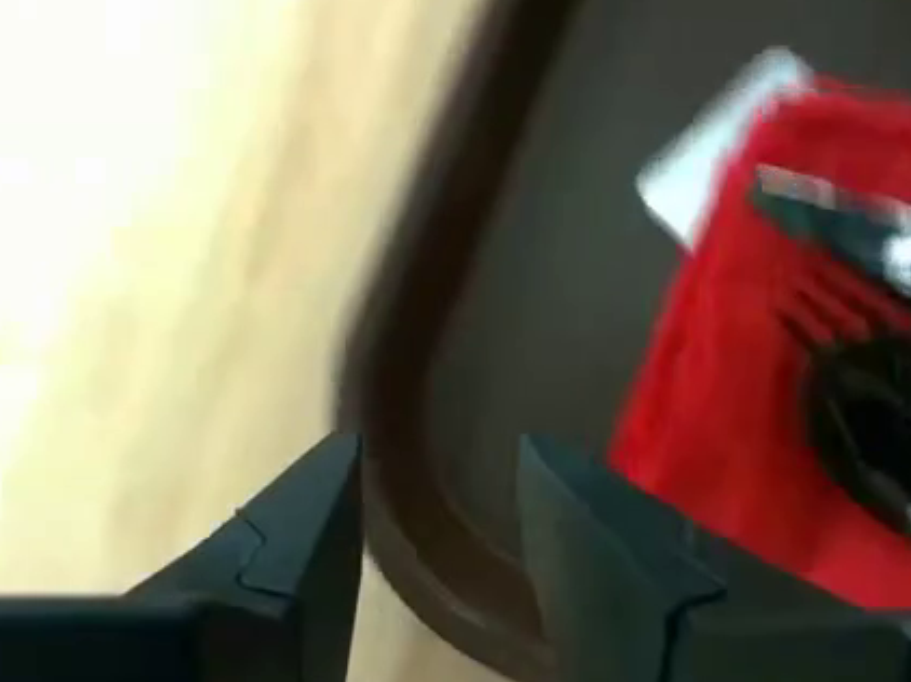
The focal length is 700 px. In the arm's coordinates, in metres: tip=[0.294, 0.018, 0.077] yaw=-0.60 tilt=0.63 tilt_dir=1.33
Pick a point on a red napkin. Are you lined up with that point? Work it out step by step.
Red napkin: pixel (711, 447)
Spot straight below the gripper: (505, 485)
Error right in the picture ≈ 0.050 m
Error up in the picture ≈ 0.007 m
Picture right, in the arm's axes = (cos(yaw), sin(yaw)) = (cos(-0.60), sin(-0.60)) = (0.825, -0.565)
Picture up, in the arm's axes = (-sin(yaw), cos(yaw)) = (0.565, 0.825)
Move = error right * picture right + error up * picture up = 0.050 * (0.825, -0.565) + 0.007 * (0.565, 0.825) = (0.045, -0.022) m
Goal = tip + move = (0.294, 0.018) + (0.045, -0.022) = (0.339, -0.004) m
Distance to move = sqrt(0.045^2 + (-0.022)^2) = 0.050 m
Lined up (within 0.02 m)? 0.050 >= 0.02, so no
